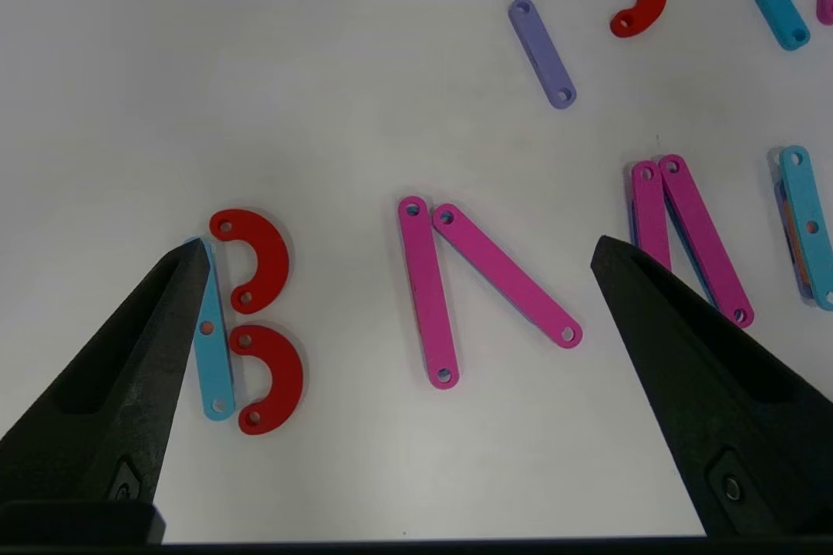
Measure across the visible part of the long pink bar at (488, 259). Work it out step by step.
Real span: about 13.3 cm
Opposite edges: (435, 208), (576, 344)
Apparent span = sqrt((576 - 435)^2 + (344 - 208)^2) = 196 px
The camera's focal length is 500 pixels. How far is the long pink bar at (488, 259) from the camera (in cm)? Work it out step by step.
Distance = focal length * real span / apparent span = 500 * 13.3 / 196 = 33.9 cm
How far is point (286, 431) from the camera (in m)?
0.329
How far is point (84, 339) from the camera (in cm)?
33.3
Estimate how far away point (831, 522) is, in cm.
6.2
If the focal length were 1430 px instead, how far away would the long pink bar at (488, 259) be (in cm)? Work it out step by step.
Distance = focal length * real span / apparent span = 1430 * 13.3 / 196 = 97.0 cm
